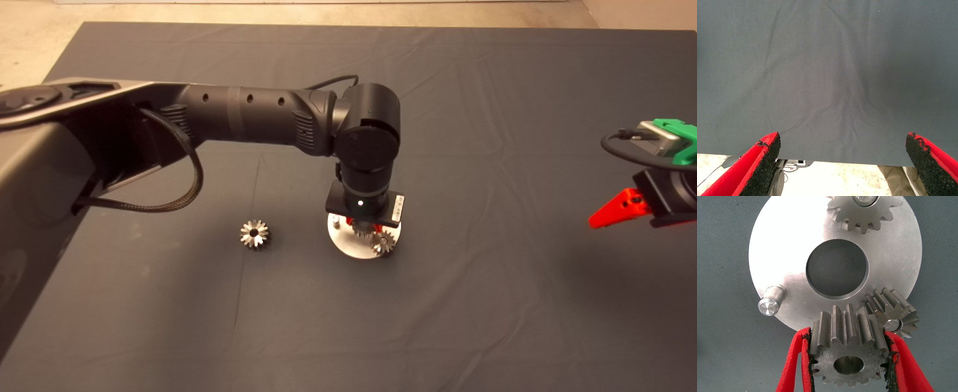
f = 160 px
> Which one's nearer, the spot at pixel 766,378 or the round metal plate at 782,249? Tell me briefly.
The round metal plate at 782,249 is closer.
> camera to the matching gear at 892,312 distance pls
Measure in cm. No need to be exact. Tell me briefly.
About 12 centimeters.
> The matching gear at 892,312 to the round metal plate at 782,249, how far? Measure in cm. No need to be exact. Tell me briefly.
Around 9 centimeters.
